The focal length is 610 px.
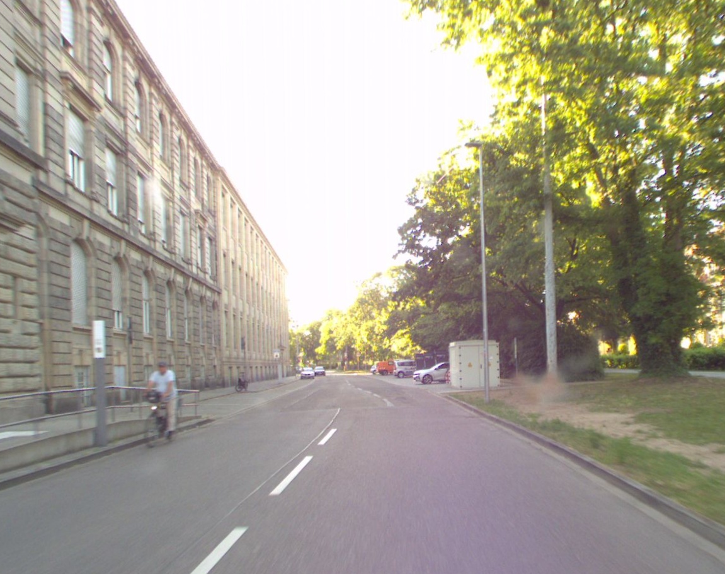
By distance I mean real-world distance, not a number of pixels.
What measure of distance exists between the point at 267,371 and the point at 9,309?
5226 centimetres

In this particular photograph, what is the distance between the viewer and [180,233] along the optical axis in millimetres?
34792

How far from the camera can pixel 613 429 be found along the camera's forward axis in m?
11.3

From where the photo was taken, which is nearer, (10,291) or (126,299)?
(10,291)

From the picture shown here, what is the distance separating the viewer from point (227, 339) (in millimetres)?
47021

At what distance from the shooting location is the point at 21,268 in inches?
615

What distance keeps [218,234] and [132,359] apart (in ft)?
66.1

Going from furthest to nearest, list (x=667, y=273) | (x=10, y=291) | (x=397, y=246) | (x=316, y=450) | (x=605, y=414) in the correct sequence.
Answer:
(x=397, y=246) → (x=667, y=273) → (x=10, y=291) → (x=605, y=414) → (x=316, y=450)

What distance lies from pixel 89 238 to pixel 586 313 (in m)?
31.3

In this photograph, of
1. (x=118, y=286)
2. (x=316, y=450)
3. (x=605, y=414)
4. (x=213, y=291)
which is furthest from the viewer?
(x=213, y=291)

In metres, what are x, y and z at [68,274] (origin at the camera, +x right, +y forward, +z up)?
(-9.47, 20.53, 0.31)

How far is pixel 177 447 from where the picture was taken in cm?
1230

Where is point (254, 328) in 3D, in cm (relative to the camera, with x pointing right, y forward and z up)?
(-1041, 6020, -420)

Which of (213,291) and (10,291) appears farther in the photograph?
(213,291)

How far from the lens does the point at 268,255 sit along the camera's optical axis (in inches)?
2818

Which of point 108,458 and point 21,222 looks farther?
point 21,222

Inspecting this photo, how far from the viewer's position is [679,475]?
6.74 metres

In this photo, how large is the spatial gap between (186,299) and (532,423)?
27.4m

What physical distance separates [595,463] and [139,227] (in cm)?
2590

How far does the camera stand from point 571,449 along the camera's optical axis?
888cm

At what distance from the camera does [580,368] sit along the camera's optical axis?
31.4 metres

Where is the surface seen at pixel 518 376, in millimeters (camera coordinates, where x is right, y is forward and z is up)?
(10135, 38324, -5792)

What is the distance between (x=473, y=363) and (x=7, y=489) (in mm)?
25057
